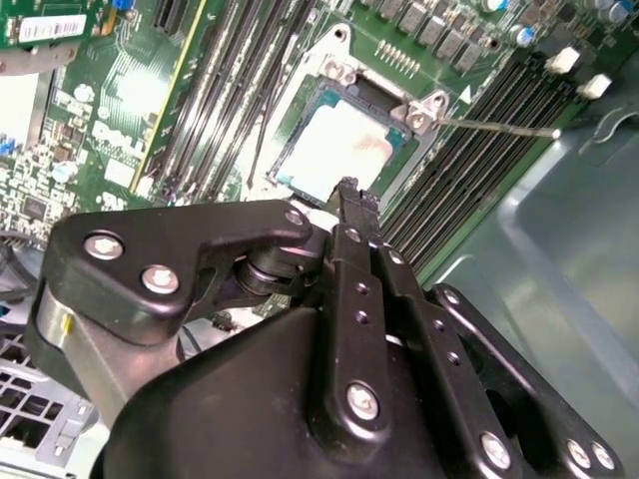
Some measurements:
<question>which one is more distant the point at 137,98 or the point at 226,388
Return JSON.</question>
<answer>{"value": "point at 137,98"}</answer>
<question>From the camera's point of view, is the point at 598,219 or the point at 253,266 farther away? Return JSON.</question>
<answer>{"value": "point at 598,219"}</answer>
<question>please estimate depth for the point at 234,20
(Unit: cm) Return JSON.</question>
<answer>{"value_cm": 17.0}</answer>
